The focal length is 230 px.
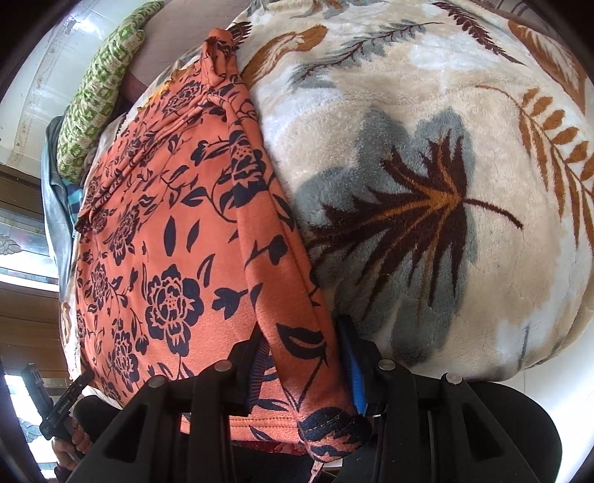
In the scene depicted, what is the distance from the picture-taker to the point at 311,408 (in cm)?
8.4

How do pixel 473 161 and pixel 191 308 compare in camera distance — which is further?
pixel 191 308

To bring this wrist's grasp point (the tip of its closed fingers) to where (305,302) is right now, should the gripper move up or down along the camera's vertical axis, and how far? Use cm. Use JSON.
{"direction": "up", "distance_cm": 1.9}

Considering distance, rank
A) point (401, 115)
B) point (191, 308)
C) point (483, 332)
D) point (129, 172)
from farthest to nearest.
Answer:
point (129, 172) > point (191, 308) > point (401, 115) > point (483, 332)

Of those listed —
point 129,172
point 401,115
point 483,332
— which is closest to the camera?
point 483,332

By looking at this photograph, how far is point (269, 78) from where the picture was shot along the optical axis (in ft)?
0.570

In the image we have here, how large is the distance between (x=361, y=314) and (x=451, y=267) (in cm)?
5.2

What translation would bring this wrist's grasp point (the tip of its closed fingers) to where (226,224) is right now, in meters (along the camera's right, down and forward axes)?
(-0.050, -0.060, 0.013)

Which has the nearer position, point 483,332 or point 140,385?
point 483,332

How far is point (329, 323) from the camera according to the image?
4.00 inches

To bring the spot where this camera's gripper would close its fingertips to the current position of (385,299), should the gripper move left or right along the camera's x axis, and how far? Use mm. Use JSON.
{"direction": "right", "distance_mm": 40}

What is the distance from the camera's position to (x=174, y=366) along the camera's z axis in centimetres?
14.8

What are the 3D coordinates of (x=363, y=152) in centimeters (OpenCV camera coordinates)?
(3.2, -5.6, 10.5)

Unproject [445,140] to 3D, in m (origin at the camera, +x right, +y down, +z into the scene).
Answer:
(0.088, -0.074, 0.104)

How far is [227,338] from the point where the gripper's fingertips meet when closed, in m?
0.048

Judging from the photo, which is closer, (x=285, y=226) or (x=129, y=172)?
(x=285, y=226)

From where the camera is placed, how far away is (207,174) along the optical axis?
0.164 meters

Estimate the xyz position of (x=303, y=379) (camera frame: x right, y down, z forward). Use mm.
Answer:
(1, 50, 89)

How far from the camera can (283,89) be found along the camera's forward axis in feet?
0.440

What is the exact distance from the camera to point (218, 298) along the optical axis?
0.445 ft

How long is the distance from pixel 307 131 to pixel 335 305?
93mm

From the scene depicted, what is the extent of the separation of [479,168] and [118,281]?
0.349 metres

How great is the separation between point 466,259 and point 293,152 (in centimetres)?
10.7

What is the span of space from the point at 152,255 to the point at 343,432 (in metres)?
0.201

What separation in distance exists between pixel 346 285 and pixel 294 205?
47 mm

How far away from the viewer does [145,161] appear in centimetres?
23.9

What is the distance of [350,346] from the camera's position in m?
0.087
